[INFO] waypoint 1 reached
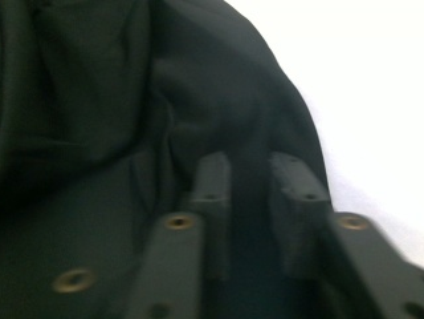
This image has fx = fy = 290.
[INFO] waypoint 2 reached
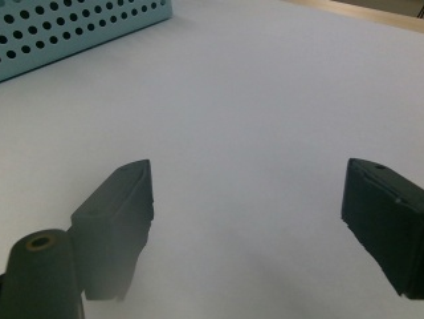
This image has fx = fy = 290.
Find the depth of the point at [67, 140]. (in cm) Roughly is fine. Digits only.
24
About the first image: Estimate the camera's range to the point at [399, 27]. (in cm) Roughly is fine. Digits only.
17
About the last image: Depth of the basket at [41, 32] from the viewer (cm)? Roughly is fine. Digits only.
31
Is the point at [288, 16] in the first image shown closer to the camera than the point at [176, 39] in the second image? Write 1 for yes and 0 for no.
1
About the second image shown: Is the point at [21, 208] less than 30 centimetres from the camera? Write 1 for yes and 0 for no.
1
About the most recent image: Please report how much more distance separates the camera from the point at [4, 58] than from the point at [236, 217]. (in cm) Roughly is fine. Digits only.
13
